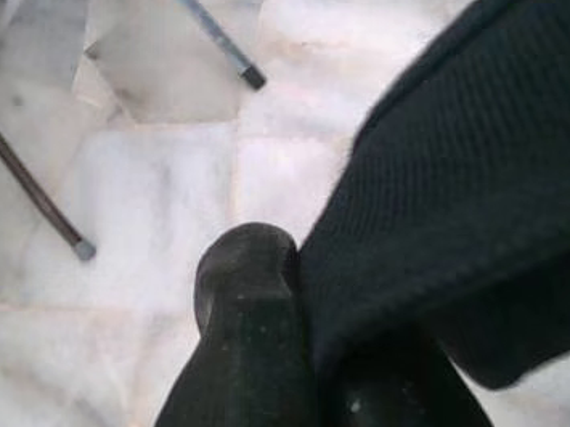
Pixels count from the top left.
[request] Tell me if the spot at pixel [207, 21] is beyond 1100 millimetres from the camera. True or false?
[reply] False
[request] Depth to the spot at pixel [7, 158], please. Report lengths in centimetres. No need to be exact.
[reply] Looks like 84 centimetres.
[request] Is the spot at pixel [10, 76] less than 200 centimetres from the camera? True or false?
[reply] True
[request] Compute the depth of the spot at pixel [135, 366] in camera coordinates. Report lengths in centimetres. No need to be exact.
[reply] That's 82 centimetres.
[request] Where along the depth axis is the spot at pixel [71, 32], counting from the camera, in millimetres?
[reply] Roughly 1053 millimetres from the viewpoint.
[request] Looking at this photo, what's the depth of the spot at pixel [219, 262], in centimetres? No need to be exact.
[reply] Looks like 9 centimetres.
